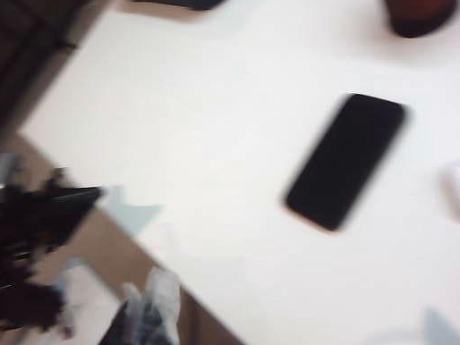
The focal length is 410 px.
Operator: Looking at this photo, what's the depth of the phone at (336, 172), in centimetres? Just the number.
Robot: 46.8
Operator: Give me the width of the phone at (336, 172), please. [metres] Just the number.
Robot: 0.069
